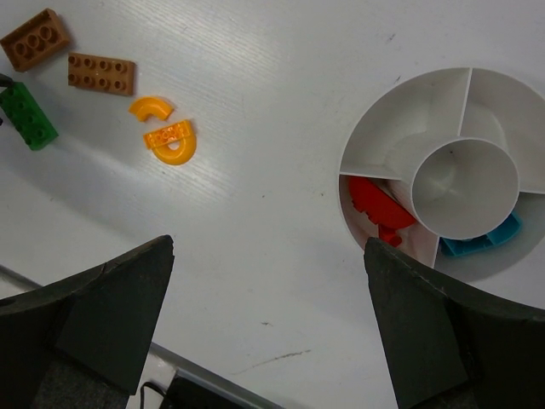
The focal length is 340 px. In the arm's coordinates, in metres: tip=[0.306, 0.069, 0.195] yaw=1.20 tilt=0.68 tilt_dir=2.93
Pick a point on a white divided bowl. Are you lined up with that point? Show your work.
White divided bowl: pixel (451, 141)
Spot straight below the gripper: (300, 183)
Offset right in the image: about 0.097 m
Offset up in the image: about 0.044 m
Image right, in the arm's axes = (cos(yaw), sin(yaw)) = (cos(1.20), sin(1.20)) = (0.362, 0.932)
Image up, in the arm's axes = (-sin(yaw), cos(yaw)) = (-0.932, 0.362)
Move = offset right * image right + offset up * image up = 0.097 * (0.362, 0.932) + 0.044 * (-0.932, 0.362) = (-0.006, 0.106) m
Goal = tip + move = (0.306, 0.069) + (-0.006, 0.106) = (0.300, 0.175) m
Distance to move = sqrt((-0.006)^2 + 0.106^2) = 0.106 m
Lined up (within 0.02 m)? 0.106 >= 0.02, so no
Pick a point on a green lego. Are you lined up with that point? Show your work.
Green lego: pixel (31, 123)
Spot straight below the gripper: (300, 183)
Offset right in the image: about -0.271 m
Offset up in the image: about 0.059 m
Image right, in the arm's axes = (cos(yaw), sin(yaw)) = (cos(1.20), sin(1.20)) = (0.362, 0.932)
Image up, in the arm's axes = (-sin(yaw), cos(yaw)) = (-0.932, 0.362)
Move = offset right * image right + offset up * image up = -0.271 * (0.362, 0.932) + 0.059 * (-0.932, 0.362) = (-0.153, -0.231) m
Goal = tip + move = (0.306, 0.069) + (-0.153, -0.231) = (0.153, -0.162) m
Distance to move = sqrt((-0.153)^2 + (-0.231)^2) = 0.277 m
Lined up (within 0.02 m)? 0.277 >= 0.02, so no
